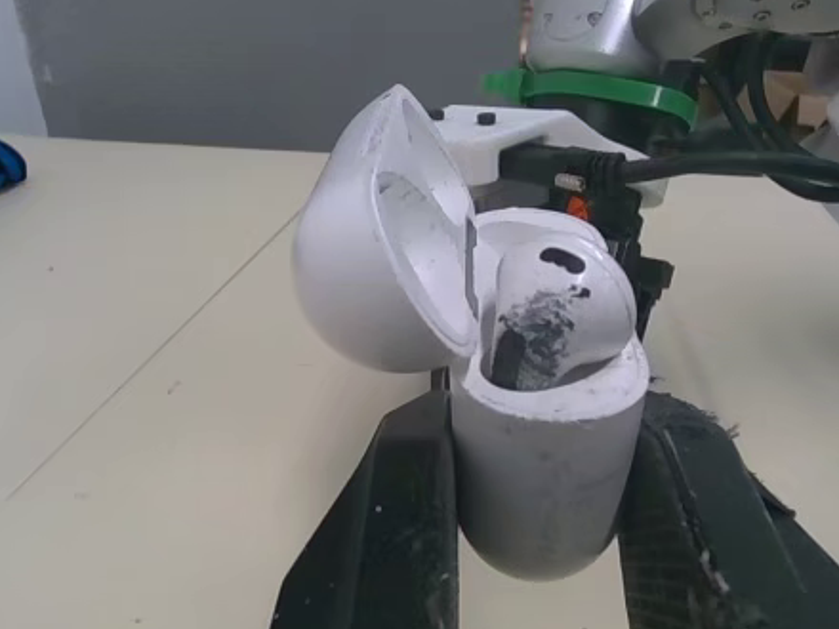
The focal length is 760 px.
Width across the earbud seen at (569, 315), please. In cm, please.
1.4 cm
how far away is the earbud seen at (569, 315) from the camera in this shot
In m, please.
0.072 m
